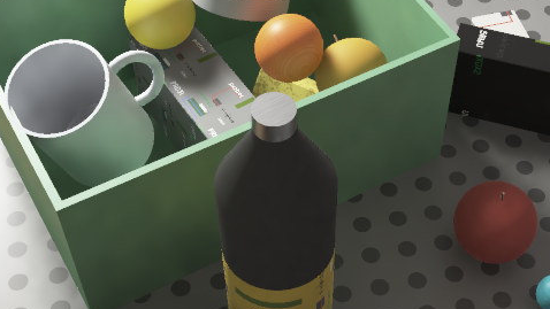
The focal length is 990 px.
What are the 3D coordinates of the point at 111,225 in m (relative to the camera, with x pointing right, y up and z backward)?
(-0.133, -0.058, -0.818)

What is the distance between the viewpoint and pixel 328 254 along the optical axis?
74.0 centimetres

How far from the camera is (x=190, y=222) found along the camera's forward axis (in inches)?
34.29

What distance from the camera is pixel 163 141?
1.028 m

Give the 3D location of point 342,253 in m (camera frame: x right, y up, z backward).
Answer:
(0.064, -0.095, -0.941)

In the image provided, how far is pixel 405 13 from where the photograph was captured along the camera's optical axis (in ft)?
3.084

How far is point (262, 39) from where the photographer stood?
89.5 cm

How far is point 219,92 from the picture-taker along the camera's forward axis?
3.085 feet

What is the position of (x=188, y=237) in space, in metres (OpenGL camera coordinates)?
(-0.077, -0.074, -0.886)

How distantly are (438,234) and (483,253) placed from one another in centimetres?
6.8

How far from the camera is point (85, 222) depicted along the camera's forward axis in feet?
2.619

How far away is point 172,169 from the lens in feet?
2.641

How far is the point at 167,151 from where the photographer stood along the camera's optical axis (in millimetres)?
1020
